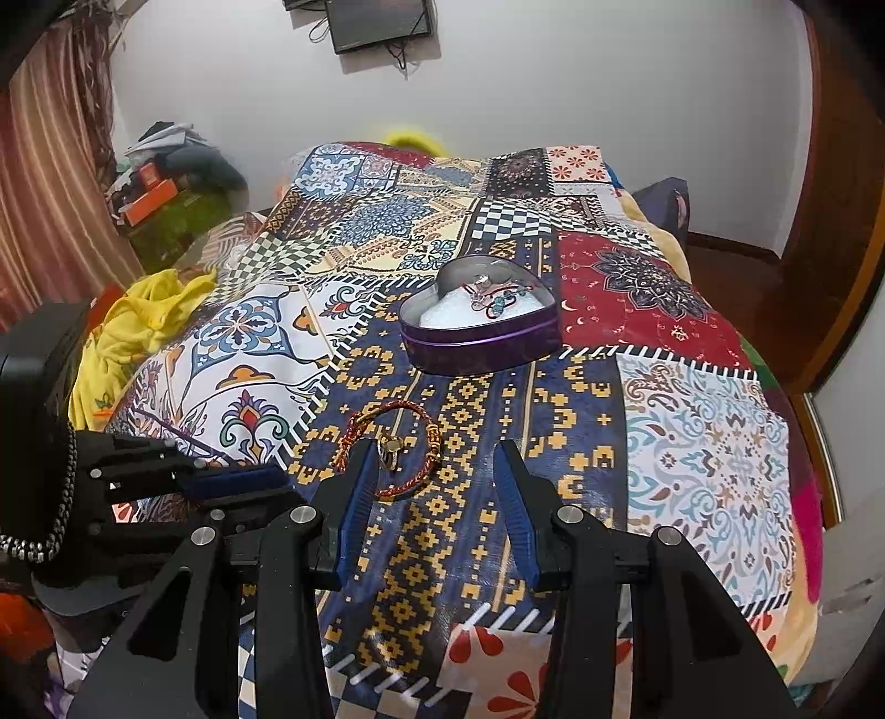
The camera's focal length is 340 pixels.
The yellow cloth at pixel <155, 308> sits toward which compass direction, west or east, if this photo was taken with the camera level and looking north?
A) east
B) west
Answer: B
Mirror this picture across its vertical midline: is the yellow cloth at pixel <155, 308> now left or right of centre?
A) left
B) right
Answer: B
